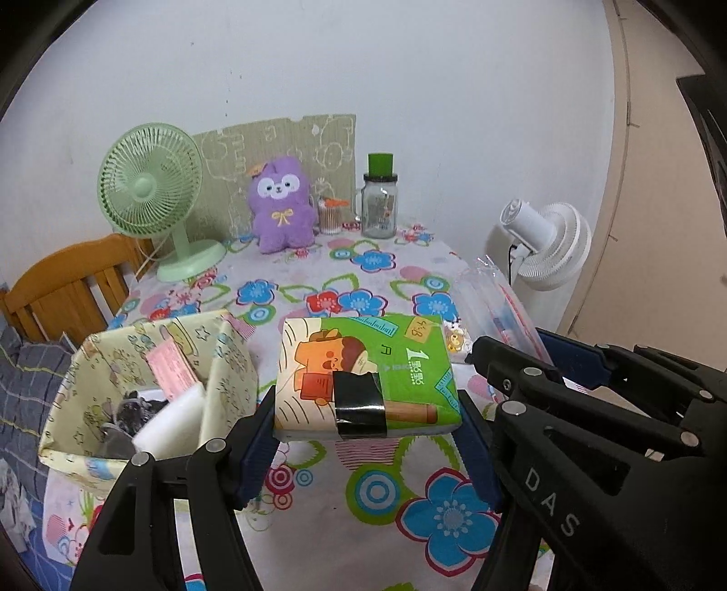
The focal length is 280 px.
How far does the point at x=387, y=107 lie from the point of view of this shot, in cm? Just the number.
53.2
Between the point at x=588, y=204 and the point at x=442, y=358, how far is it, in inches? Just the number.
49.4
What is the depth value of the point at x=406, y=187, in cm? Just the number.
67.4
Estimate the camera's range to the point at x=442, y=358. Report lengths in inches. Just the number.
4.3
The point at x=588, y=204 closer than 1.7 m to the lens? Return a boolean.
True
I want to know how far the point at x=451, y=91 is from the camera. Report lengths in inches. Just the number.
20.6
